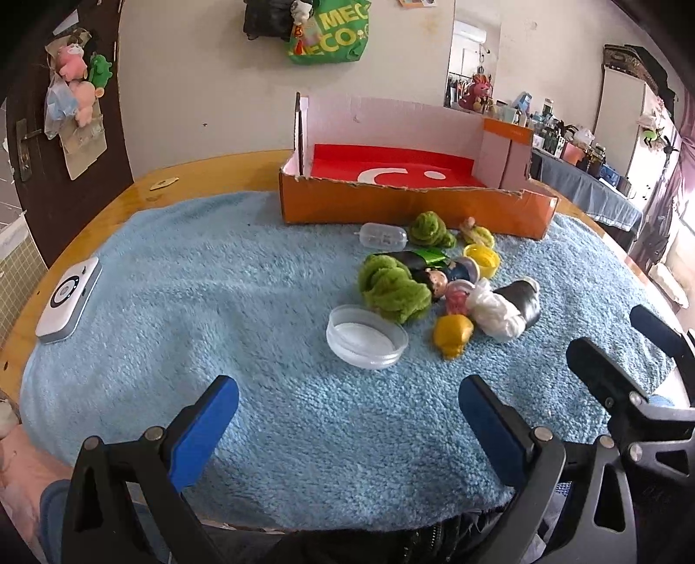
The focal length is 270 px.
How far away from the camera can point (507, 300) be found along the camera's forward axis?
140 millimetres

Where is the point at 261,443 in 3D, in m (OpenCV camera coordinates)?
(-0.038, 0.063, 0.101)

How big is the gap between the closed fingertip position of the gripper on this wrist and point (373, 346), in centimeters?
1.8

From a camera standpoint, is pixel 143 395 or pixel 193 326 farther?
pixel 193 326

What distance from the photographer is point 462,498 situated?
8.5 cm

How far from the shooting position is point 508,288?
5.98 inches

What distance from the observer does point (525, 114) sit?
0.99 m

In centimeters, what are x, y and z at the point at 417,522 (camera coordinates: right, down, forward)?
(2.9, 9.3, 8.1)

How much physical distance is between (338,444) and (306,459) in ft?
0.05

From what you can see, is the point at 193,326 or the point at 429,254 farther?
the point at 429,254

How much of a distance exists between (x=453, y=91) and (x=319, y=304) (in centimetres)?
151.5

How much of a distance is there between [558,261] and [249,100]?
1381 millimetres

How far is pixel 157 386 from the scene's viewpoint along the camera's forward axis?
11.1 cm

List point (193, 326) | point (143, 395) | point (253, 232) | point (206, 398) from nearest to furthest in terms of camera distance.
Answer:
1. point (206, 398)
2. point (143, 395)
3. point (193, 326)
4. point (253, 232)

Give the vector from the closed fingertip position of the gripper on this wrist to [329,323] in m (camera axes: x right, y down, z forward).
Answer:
(-0.009, -0.023, 0.008)

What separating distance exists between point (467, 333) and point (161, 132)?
1621mm

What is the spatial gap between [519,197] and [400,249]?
12.3 centimetres

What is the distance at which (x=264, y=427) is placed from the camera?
107 millimetres

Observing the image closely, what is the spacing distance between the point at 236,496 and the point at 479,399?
0.11 m

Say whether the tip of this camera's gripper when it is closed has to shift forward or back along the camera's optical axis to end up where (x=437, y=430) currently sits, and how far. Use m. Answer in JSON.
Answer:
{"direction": "back", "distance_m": 0.023}

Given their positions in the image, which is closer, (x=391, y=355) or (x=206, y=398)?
(x=206, y=398)

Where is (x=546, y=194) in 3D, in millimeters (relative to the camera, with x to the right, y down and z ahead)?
(222, -120, 221)

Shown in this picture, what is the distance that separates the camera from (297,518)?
8.0 centimetres

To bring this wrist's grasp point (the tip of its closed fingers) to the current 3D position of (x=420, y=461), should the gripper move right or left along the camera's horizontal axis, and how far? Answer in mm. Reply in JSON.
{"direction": "right", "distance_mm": 32}

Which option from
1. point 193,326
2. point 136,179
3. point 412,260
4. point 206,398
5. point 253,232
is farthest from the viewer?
point 136,179

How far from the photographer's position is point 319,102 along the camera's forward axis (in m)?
0.30

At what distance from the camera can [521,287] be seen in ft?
0.49
